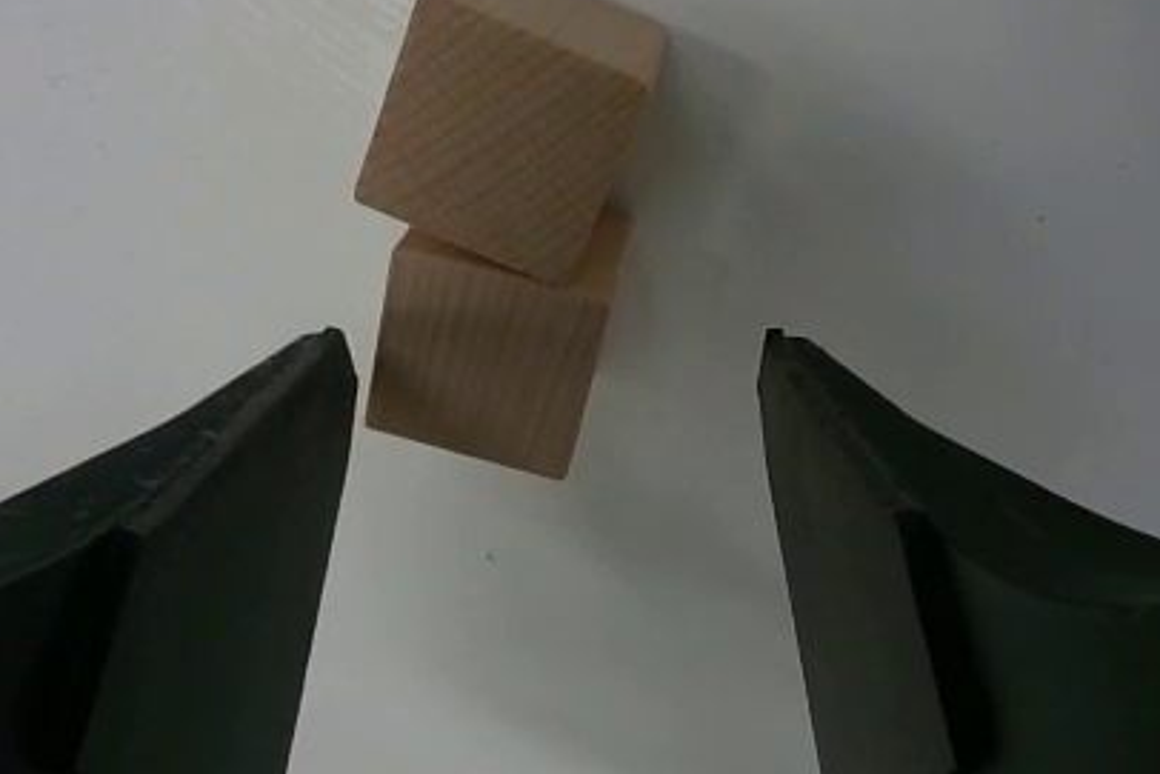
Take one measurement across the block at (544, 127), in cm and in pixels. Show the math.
Real size ~ 3.0 cm
Edges: (396, 68), (624, 159)
Size in the image = sqrt((624 - 396)**2 + (159 - 68)**2) = 245 px
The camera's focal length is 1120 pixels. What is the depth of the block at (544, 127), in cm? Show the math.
Distance = focal length * real size / size in the image = 1120 * 3.0 / 245 = 13.7 cm
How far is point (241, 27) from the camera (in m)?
0.167
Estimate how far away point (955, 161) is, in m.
0.159
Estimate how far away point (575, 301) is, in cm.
14.6
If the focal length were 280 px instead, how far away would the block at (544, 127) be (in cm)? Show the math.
Distance = focal length * real size / size in the image = 280 * 3.0 / 245 = 3.4 cm
